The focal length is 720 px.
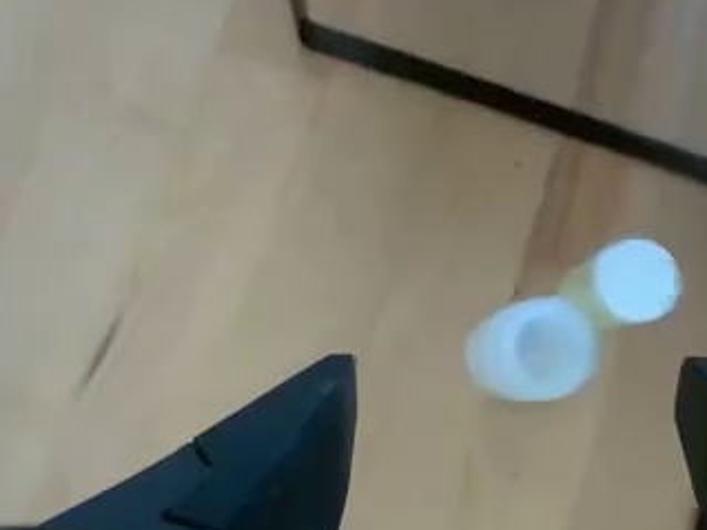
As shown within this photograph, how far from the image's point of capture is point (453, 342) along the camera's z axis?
276 millimetres

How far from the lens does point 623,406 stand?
273mm

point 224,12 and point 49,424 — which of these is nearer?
point 49,424

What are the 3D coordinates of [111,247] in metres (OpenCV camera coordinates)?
(-0.088, -0.006, 0.279)

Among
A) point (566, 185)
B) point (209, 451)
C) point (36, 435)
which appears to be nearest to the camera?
point (209, 451)

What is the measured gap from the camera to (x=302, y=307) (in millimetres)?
277

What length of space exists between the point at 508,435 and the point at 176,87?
18.6 centimetres

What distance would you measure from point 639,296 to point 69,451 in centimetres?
20.3

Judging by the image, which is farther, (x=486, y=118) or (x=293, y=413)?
(x=486, y=118)

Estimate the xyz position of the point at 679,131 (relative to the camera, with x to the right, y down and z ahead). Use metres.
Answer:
(0.139, -0.057, 0.292)

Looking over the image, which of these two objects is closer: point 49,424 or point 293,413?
point 293,413

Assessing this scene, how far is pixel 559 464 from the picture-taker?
26.9cm

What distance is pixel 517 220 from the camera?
0.28m

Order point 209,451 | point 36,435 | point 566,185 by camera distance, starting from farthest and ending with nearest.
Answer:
point 566,185, point 36,435, point 209,451

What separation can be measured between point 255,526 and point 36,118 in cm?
25.6

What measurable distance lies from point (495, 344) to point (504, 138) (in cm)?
9.8

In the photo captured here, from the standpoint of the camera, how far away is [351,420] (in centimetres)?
10.4

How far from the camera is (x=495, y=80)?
0.964ft

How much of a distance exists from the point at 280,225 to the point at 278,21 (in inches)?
3.31

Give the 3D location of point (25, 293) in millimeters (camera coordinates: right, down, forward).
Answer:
(-117, 11, 276)

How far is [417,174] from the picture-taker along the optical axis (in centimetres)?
28.7

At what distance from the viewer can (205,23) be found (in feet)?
0.97
